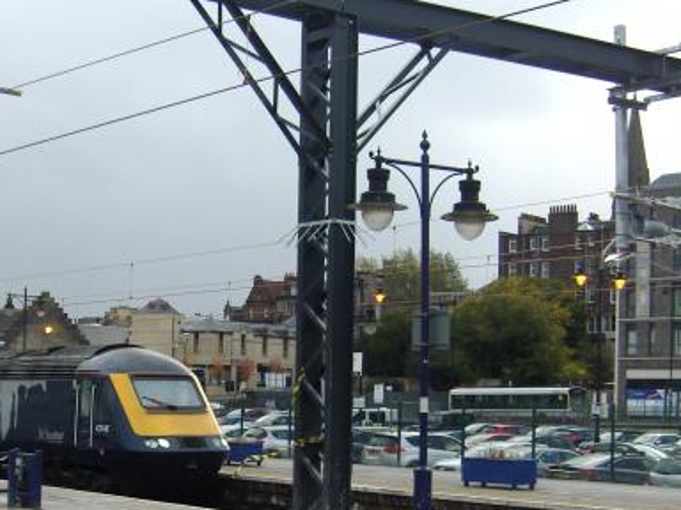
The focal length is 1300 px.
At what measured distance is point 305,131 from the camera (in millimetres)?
16374

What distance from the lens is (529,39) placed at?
1789 centimetres

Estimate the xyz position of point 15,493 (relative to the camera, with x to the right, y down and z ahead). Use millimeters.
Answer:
(-4950, 3635, 19363)

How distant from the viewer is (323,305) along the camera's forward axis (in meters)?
16.3

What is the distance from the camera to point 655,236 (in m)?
21.9

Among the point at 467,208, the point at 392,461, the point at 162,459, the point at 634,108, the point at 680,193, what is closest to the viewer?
the point at 467,208

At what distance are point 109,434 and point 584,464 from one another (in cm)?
1340

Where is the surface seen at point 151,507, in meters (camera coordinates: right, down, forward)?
(-3.08, 4.12, 20.92)

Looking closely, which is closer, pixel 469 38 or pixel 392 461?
pixel 469 38

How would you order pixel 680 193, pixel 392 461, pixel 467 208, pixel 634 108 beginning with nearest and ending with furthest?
pixel 467 208 → pixel 634 108 → pixel 392 461 → pixel 680 193

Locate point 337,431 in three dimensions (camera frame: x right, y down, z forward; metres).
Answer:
(-0.04, 2.14, 15.79)

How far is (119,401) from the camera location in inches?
956

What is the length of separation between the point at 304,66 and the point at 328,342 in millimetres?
3584

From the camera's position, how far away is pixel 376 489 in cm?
2470

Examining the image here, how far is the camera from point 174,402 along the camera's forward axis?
2515 cm

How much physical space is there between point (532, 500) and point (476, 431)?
24988mm

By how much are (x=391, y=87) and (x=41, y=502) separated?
901cm

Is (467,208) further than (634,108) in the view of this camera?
No

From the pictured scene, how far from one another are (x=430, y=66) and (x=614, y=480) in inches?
697

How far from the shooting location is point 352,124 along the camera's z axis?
16.2m

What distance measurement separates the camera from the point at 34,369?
26488 mm

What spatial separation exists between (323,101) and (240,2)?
1.61 metres

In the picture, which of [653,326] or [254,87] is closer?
[254,87]
